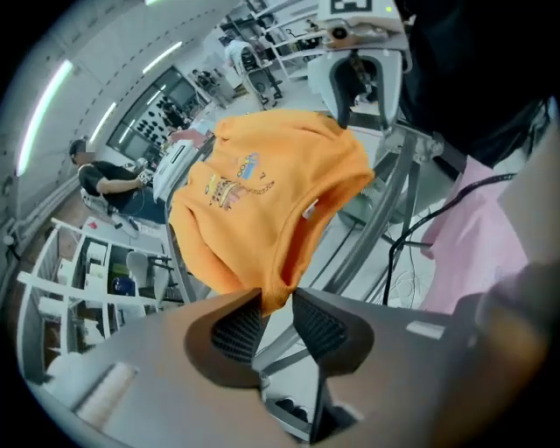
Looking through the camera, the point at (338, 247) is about 91.7 cm away.
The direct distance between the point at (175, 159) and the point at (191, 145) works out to 19.4 cm.
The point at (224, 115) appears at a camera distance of 302.0 cm.
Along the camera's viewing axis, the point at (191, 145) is 90.0 cm out.
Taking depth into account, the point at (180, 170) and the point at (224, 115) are 345.5 cm apart.
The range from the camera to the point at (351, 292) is 78.0 cm.
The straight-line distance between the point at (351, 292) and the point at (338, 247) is 33.7 cm.
